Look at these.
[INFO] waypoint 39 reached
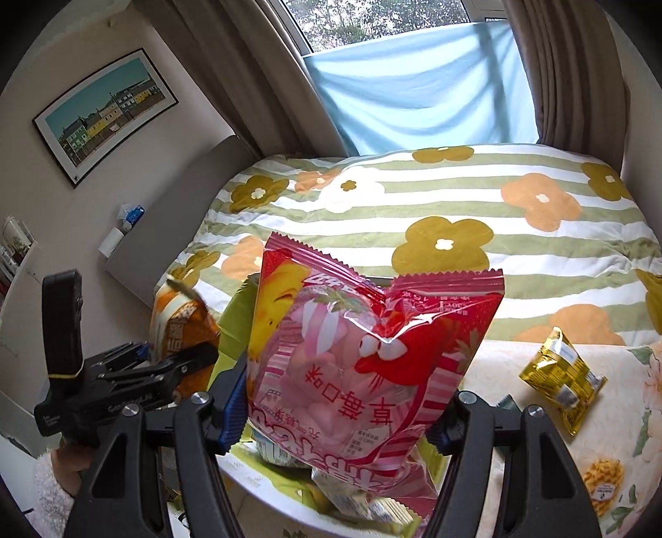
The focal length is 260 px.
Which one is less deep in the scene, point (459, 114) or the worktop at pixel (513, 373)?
That would be the worktop at pixel (513, 373).

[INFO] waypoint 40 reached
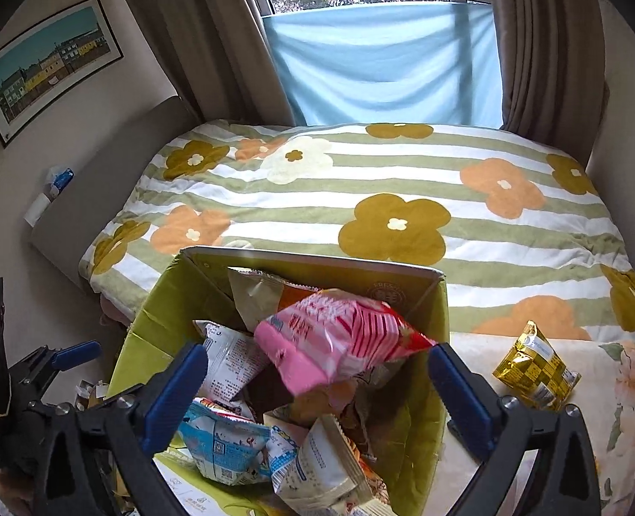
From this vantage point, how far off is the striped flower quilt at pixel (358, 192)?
I'd estimate 73.7 centimeters.

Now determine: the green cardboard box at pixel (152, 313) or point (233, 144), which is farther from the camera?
Point (233, 144), it's more distant.

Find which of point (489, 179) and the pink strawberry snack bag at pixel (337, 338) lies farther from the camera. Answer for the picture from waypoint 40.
Looks like point (489, 179).

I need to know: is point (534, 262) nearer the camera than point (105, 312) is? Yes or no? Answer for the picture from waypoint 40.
yes

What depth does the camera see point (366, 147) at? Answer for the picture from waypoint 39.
127.2 centimeters, roughly.

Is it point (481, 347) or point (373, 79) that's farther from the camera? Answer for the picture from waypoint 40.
Point (373, 79), it's more distant.

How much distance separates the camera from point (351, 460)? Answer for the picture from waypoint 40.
Depth: 12.0 centimeters.

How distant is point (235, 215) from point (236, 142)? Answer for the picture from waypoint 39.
Best guess: 56.8 centimeters.

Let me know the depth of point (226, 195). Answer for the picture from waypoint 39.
It's about 116.0 centimeters away.

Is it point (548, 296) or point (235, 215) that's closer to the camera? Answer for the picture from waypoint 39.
Point (548, 296) is in front.

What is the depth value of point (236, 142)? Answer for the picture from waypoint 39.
Approximately 126.3 centimeters.

